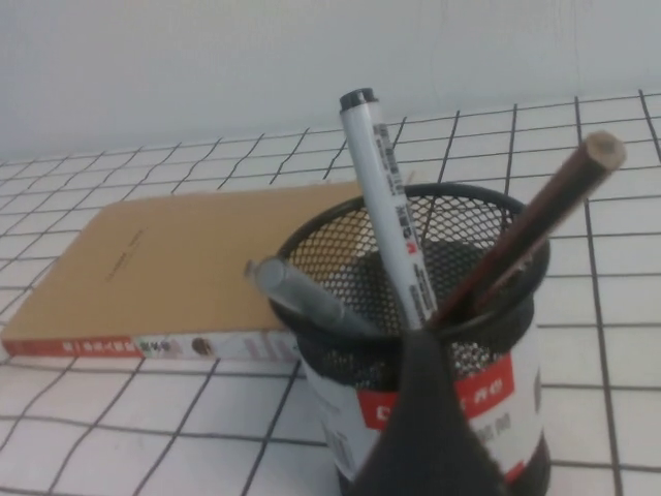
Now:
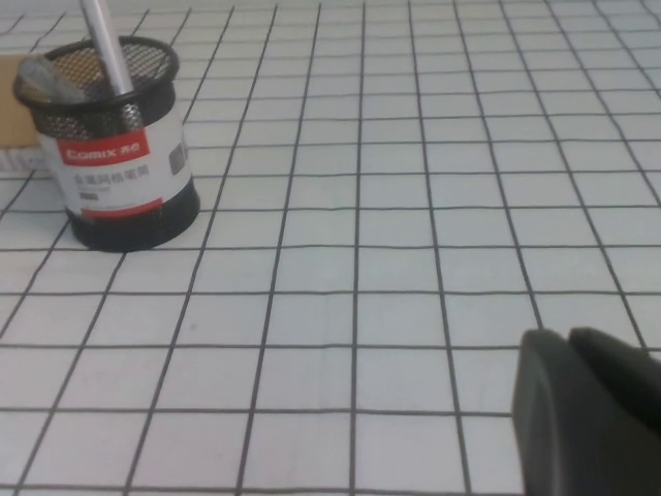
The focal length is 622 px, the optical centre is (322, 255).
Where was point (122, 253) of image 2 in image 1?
out of view
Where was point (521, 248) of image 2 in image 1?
out of view
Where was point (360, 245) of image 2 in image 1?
out of view
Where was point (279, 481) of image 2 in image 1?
out of view
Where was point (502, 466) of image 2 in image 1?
out of view
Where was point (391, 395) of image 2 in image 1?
out of view
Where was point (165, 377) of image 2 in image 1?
out of view
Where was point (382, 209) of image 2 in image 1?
out of view
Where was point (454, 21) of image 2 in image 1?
out of view
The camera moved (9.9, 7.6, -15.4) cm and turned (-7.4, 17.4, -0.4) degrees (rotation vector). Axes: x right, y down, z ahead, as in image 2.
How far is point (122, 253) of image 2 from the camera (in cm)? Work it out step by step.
Match in image 1: out of view, so can't triangulate
Estimated depth: about 38.6 cm
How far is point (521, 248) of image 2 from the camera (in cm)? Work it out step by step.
Match in image 1: out of view, so can't triangulate
Estimated depth: about 36.7 cm
